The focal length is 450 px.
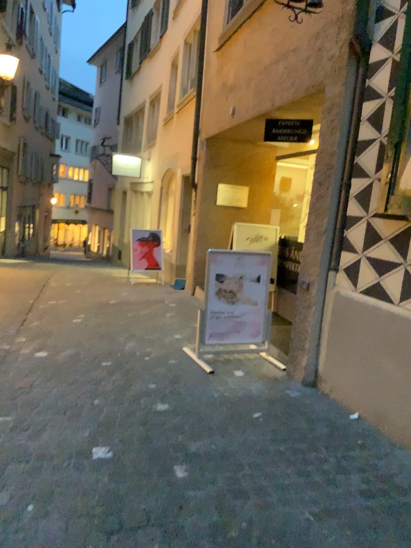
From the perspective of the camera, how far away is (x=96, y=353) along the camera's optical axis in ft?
13.4

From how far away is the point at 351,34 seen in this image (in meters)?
3.34

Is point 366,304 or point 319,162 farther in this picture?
point 319,162

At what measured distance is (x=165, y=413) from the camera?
2.96m

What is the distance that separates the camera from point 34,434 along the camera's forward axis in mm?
2541

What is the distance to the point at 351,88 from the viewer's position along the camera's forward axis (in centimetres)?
333

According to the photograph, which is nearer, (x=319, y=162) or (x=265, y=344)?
(x=319, y=162)

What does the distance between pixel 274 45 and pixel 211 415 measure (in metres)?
3.63

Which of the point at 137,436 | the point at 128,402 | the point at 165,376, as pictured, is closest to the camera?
the point at 137,436

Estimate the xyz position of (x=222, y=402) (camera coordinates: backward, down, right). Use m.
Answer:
(-3.21, 0.95, 0.13)

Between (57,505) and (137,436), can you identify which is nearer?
(57,505)

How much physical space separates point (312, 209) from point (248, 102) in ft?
6.25

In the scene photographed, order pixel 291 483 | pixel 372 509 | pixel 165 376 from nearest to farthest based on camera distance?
1. pixel 372 509
2. pixel 291 483
3. pixel 165 376

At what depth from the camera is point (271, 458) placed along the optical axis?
8.12 ft

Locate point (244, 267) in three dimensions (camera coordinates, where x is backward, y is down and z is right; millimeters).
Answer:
(-4156, -4, 360)

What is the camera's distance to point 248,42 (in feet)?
16.3

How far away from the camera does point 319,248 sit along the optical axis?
3.63 m

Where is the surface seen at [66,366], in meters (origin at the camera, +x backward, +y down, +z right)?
(-3.69, 0.80, -1.13)

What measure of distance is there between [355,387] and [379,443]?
1.64ft

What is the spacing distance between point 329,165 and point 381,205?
623mm

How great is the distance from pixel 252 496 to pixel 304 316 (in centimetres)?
184

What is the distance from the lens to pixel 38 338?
4.38m

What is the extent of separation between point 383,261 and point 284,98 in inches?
82.6
